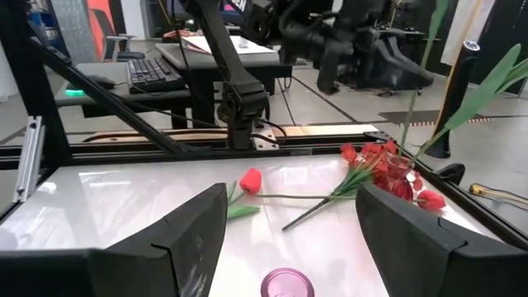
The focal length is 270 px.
How far is the broad green leaf @ (481, 96) from the tool's pointing line, up or down, in the wrist camera image (centimetres)? Reply in plain English.
Answer:
Jog 1.2 cm up.
Looking at the image, how far left or right of the fingertips is the red tulip @ (252, 180) (centimetres)? Reply in plain English.
Answer:
It's 3.8 cm to the left.
What distance lies between the red vase and the tips of the gripper (centimetres)? Reply in plain English.
Answer:
It measures 31.7 cm.
How much more forward travel do the fingers need to be level with the red tulip @ (252, 180) (centimetres)? Reply in plain English.
Answer:
About 31.8 cm, forward only.
So is the broad green leaf @ (481, 96) left of the fingers, or right of them? Reply in plain English.
Answer:
The answer is right.
